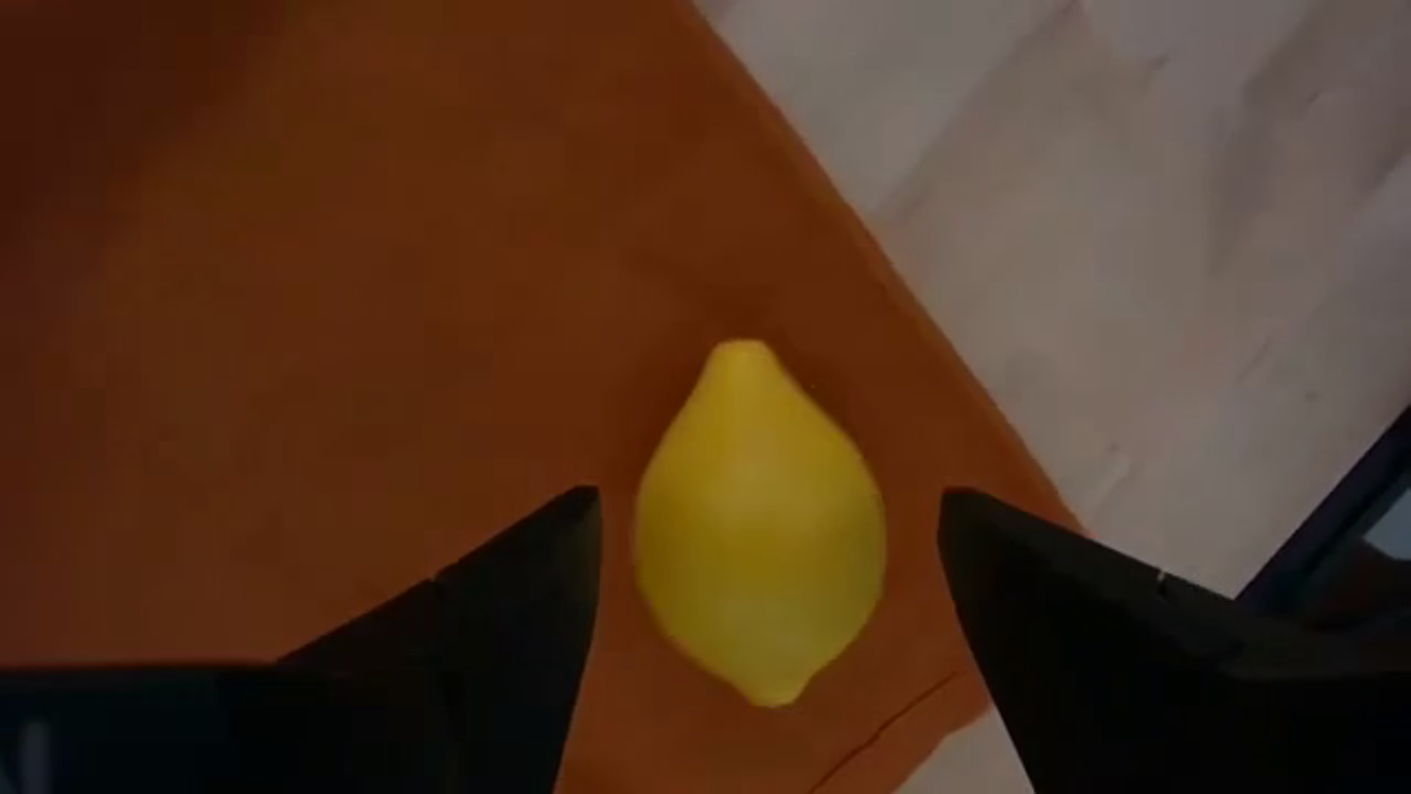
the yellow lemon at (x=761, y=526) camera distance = 12.4 cm
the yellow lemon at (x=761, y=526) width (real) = 5.1 cm
